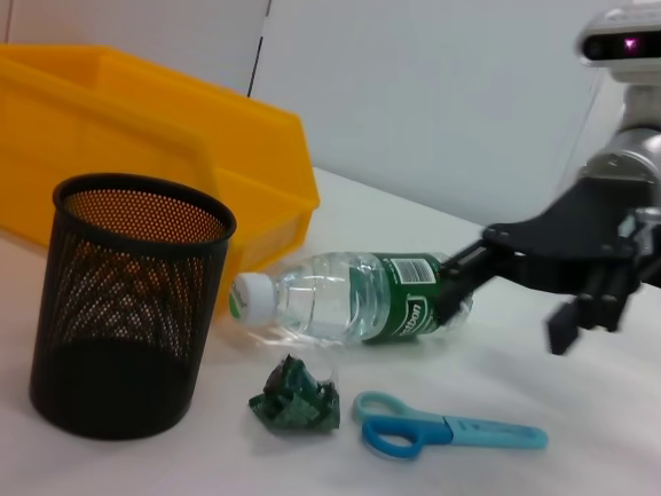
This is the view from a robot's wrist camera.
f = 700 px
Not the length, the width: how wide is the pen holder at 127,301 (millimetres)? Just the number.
77
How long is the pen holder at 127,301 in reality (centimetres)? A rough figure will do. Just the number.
13
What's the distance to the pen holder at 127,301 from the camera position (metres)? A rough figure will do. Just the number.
0.31
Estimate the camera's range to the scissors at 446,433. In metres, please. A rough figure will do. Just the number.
0.40
